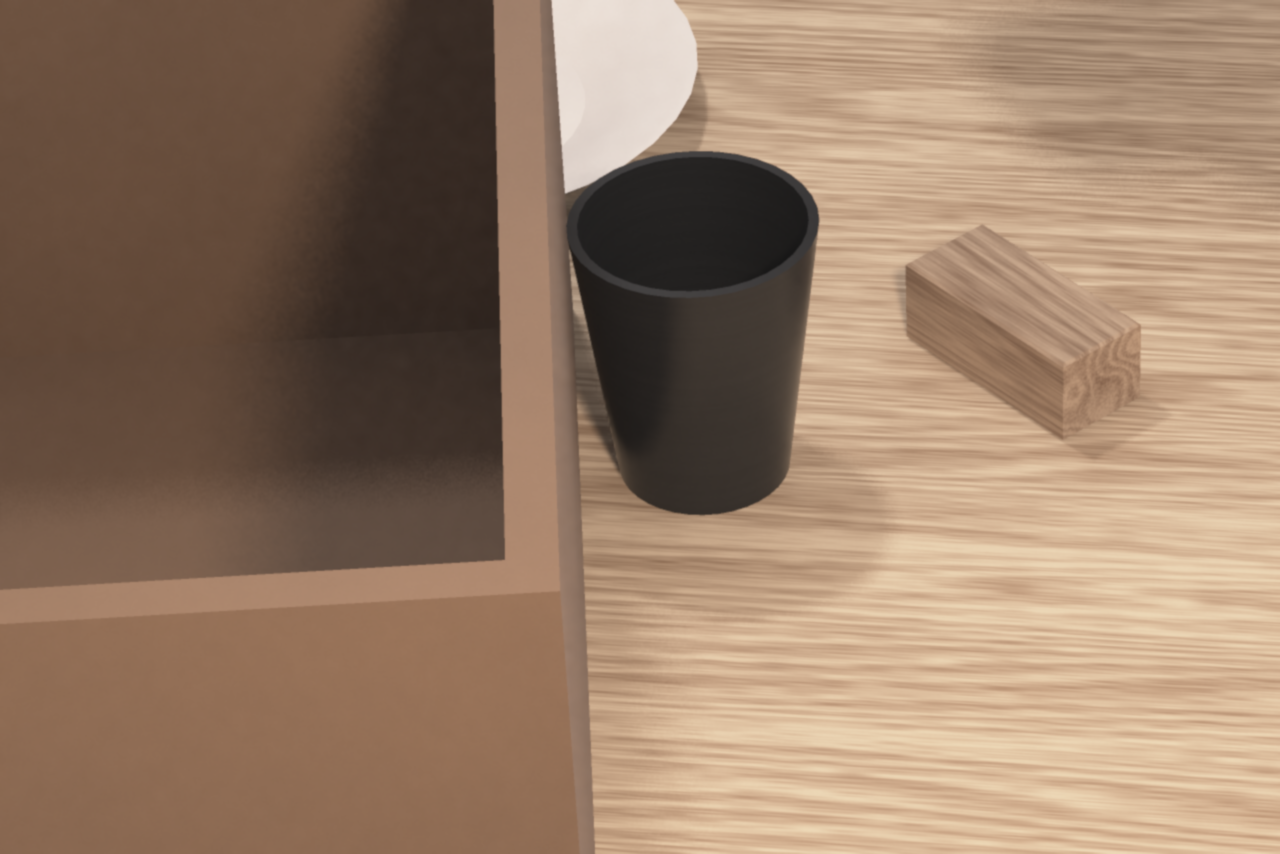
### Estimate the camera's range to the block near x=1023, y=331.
142 centimetres.

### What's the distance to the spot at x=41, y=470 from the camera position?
143 centimetres.

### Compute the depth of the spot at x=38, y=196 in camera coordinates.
144 centimetres.

